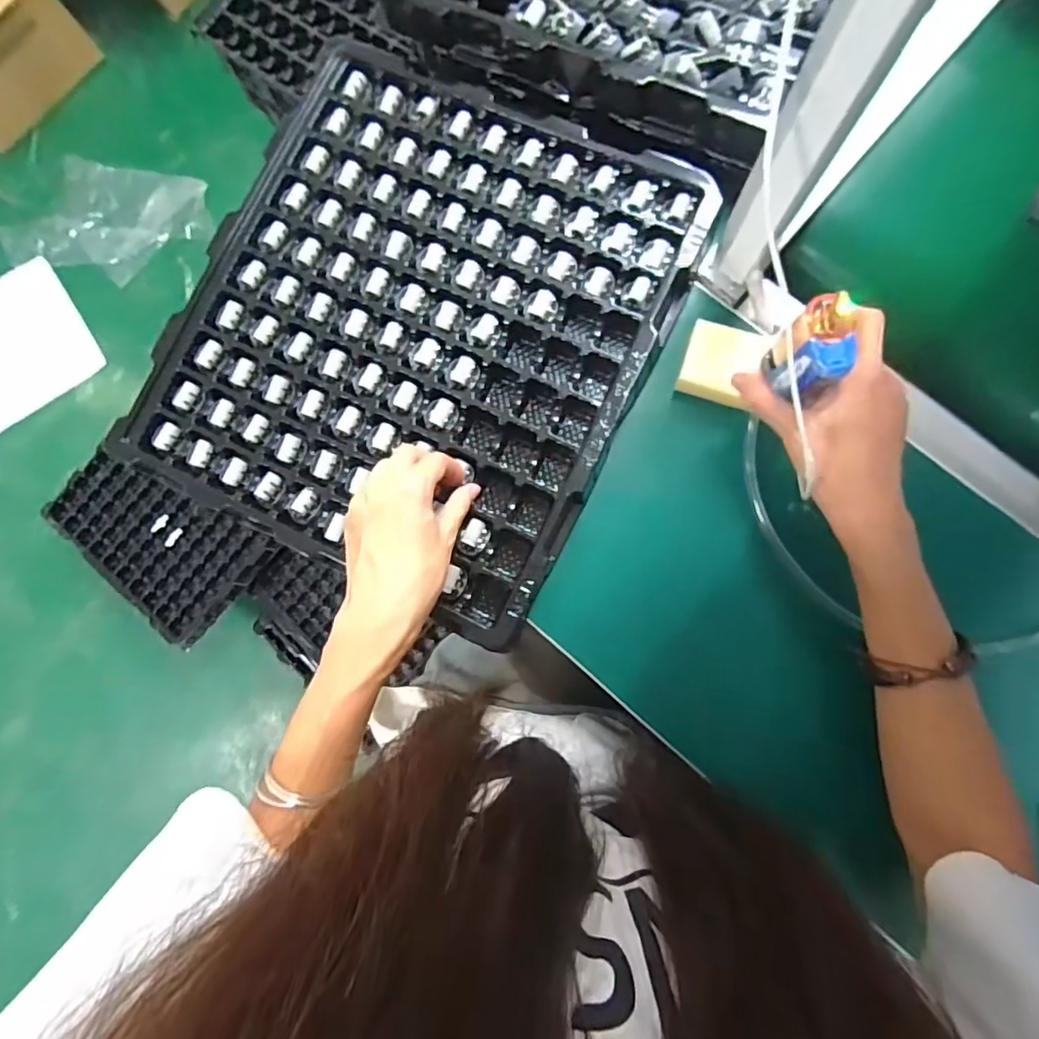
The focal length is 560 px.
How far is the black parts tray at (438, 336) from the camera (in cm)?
45.3
